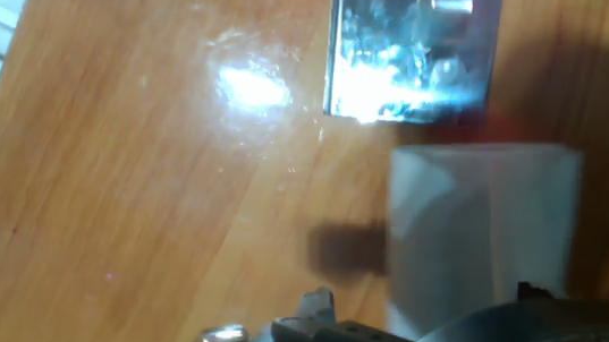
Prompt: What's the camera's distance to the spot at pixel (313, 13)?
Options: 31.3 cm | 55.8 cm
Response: 31.3 cm

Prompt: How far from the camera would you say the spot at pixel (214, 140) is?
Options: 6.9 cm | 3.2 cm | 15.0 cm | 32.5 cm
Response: 32.5 cm

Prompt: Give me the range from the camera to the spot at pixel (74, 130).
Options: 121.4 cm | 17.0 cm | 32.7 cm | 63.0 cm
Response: 32.7 cm

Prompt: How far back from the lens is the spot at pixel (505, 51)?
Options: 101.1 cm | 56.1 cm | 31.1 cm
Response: 31.1 cm

